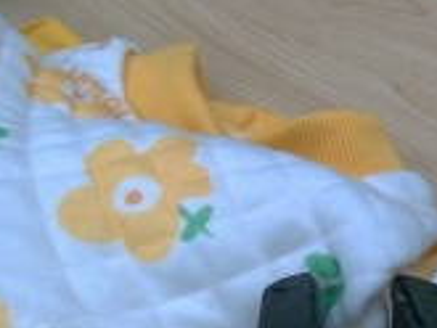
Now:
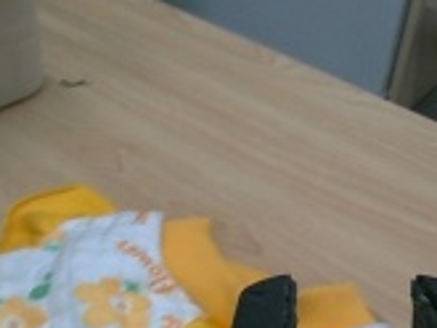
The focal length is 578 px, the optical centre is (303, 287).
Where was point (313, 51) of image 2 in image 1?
out of view
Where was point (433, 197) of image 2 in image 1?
out of view
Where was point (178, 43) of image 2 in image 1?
out of view
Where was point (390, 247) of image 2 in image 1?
out of view
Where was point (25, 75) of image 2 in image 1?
out of view
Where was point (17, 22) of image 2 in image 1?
out of view
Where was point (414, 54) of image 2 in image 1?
out of view
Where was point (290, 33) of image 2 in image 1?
out of view
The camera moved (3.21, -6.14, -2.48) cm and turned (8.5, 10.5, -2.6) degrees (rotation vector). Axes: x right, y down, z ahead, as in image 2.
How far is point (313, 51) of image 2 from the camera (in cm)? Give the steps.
Same point in image 1: out of view, so can't triangulate
Depth by eye ≈ 143.9 cm
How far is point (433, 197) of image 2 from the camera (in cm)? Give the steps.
Same point in image 1: out of view, so can't triangulate
Depth by eye ≈ 34.4 cm
